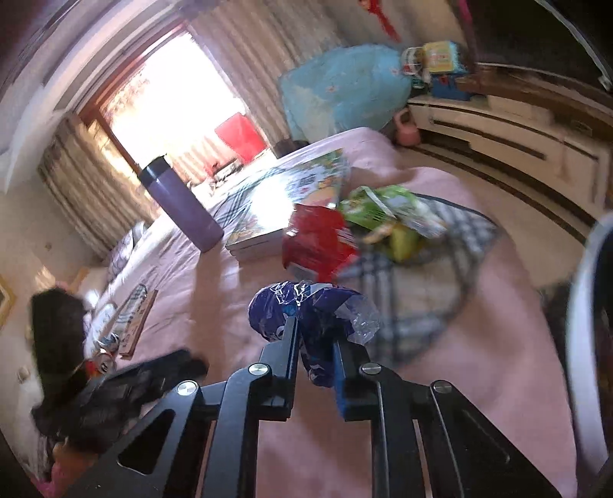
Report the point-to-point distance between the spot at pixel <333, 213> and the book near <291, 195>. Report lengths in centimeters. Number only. 12.5
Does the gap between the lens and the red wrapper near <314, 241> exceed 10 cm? yep
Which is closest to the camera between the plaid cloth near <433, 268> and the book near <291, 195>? plaid cloth
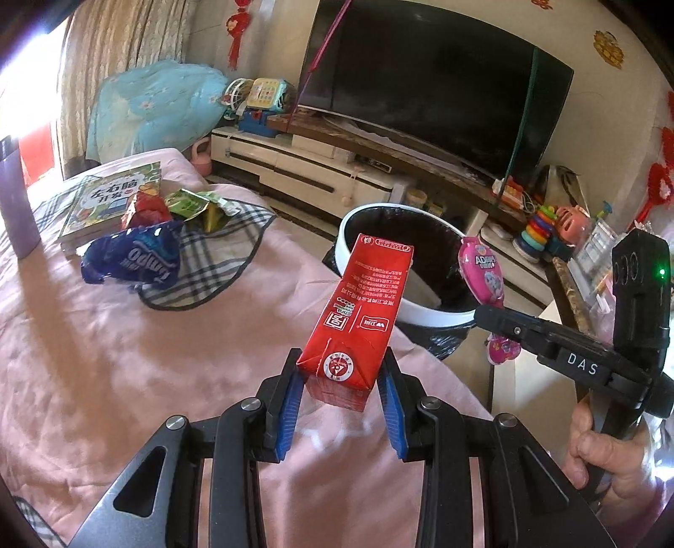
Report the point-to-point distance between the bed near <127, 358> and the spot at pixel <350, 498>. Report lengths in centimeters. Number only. 19.2
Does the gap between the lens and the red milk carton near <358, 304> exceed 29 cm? nope
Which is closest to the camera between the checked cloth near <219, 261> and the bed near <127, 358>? bed
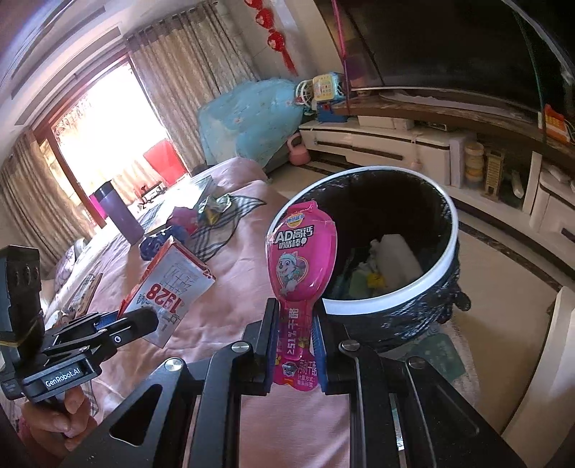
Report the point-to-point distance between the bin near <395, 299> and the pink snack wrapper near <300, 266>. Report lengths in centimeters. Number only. 7.9
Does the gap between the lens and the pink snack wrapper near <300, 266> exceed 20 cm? nope
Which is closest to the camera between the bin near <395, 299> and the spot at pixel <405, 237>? bin near <395, 299>
